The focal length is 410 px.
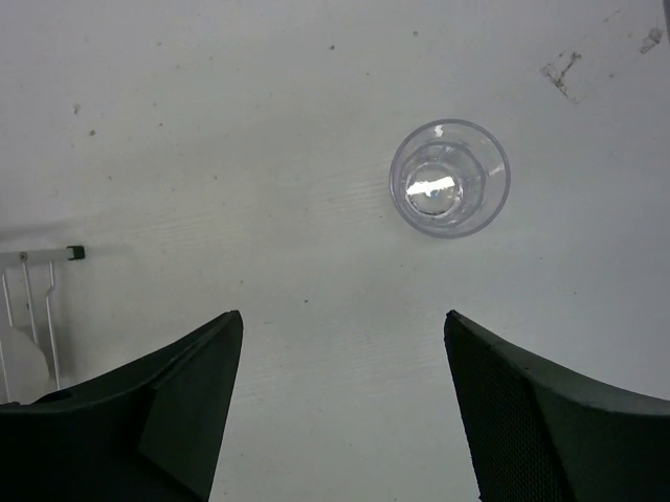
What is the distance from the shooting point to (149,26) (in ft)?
1.280

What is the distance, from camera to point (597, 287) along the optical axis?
369 millimetres

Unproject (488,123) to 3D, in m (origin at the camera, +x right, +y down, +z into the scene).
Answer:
(0.131, -0.121, 0.370)

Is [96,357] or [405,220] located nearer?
[405,220]

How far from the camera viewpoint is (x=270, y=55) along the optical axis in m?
0.382

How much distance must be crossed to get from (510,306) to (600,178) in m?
0.140

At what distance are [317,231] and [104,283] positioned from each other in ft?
0.731

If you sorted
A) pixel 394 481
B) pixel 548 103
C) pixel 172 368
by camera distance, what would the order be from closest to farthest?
pixel 172 368
pixel 548 103
pixel 394 481

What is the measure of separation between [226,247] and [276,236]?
1.99 inches

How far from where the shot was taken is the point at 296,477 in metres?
0.405

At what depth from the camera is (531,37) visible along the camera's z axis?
14.26 inches

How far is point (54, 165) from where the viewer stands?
40.6 cm

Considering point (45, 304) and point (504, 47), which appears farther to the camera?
point (45, 304)

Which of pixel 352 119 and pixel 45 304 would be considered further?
pixel 45 304

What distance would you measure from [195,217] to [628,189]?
0.400 m

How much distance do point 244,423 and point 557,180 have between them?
0.375 meters

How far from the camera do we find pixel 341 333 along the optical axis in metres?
0.392

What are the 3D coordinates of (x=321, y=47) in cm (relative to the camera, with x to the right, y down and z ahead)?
(-2.0, -19.4, 37.8)

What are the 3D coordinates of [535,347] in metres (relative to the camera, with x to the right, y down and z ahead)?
(0.177, 0.083, 0.377)

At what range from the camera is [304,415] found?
1.313ft

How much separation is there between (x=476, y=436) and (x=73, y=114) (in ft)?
1.510

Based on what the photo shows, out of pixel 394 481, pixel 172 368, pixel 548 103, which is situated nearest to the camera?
pixel 172 368

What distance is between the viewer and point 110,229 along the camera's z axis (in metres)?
0.405
